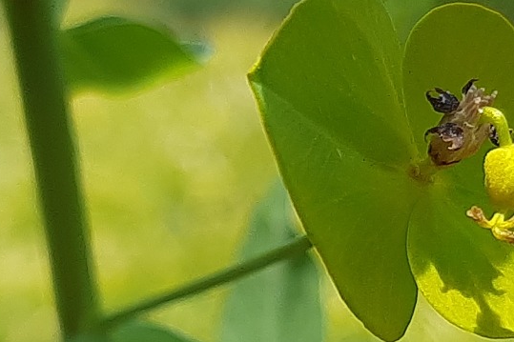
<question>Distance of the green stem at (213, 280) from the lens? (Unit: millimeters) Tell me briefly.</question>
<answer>The green stem at (213, 280) sits 64 millimeters from the camera.</answer>
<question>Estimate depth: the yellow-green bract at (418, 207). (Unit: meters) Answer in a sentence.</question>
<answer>The yellow-green bract at (418, 207) has a depth from the camera of 0.059 meters.</answer>
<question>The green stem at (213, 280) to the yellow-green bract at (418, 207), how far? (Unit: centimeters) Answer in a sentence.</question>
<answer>The yellow-green bract at (418, 207) lies at a distance from the green stem at (213, 280) of about 1.1 centimeters.</answer>
